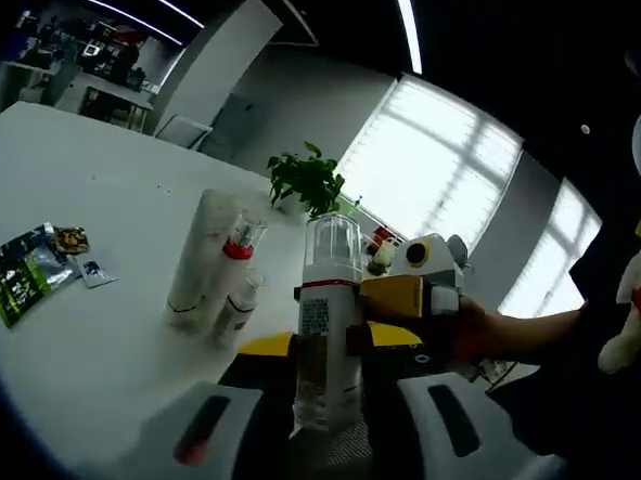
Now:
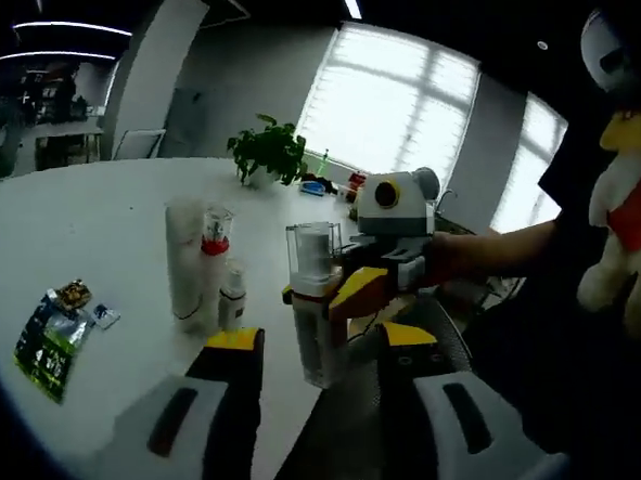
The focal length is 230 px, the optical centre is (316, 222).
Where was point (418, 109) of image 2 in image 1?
[456, 177]
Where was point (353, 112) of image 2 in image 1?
[393, 165]
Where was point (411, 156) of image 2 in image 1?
[439, 223]
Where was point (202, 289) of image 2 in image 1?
[207, 290]
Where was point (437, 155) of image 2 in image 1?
[465, 227]
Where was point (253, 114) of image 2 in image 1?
[300, 140]
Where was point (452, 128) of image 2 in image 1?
[484, 203]
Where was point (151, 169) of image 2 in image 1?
[188, 160]
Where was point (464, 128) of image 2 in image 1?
[496, 204]
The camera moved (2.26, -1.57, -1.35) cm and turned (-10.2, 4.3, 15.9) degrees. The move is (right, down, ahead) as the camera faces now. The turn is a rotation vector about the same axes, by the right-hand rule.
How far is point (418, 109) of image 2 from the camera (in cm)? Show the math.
Same point in image 1: (456, 177)
Lens distortion: too large to triangulate
Estimated depth ≈ 206.8 cm
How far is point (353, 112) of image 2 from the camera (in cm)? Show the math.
Same point in image 1: (393, 165)
Lens distortion: too large to triangulate
Estimated depth ≈ 230.2 cm
